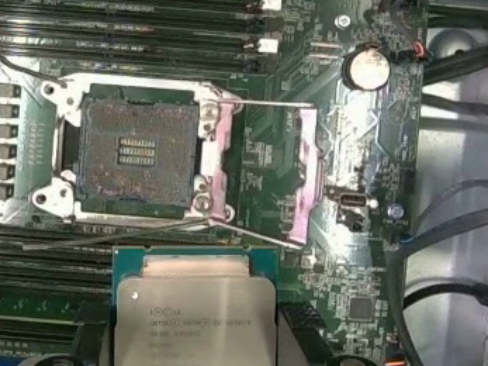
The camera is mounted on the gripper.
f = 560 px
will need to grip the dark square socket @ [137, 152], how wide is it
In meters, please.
0.059m
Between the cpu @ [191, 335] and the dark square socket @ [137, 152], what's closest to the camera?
the cpu
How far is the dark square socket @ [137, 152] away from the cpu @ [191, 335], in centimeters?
14.7cm
